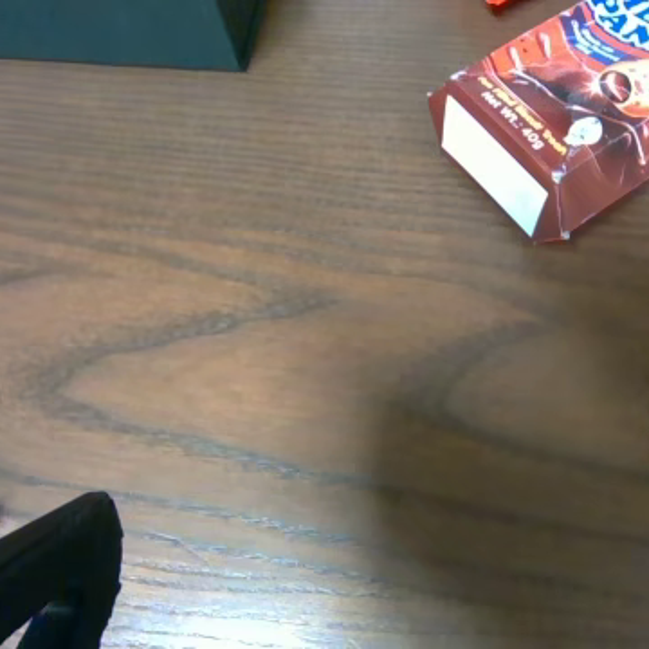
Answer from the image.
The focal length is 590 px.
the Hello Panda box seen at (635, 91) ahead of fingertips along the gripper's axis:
14.4 centimeters
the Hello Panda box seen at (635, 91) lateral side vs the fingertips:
right
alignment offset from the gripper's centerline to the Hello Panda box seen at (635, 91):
right by 8.2 centimeters / up by 6.0 centimeters
